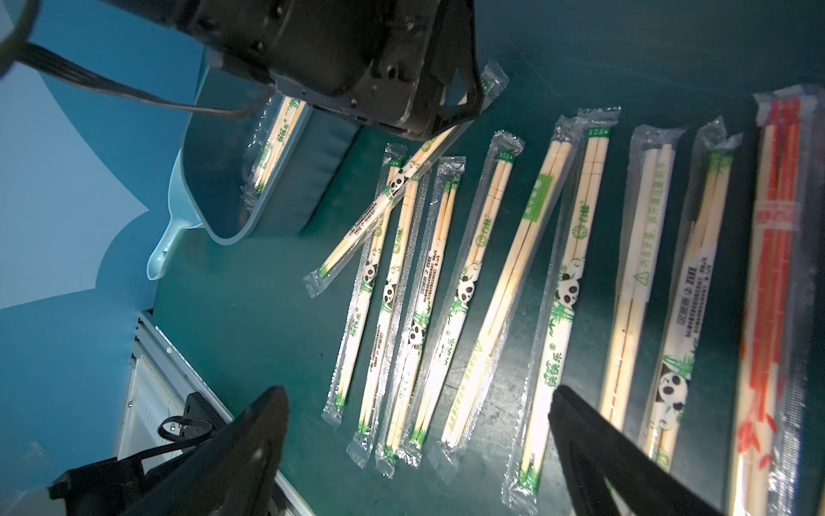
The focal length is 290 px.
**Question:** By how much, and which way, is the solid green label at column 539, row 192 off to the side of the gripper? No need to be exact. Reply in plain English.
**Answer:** About 3 inches right, I think.

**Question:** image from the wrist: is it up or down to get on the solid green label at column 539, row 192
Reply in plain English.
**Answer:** Move up in the image.

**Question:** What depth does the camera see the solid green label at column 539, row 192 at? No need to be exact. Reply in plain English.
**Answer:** Around 7 inches.

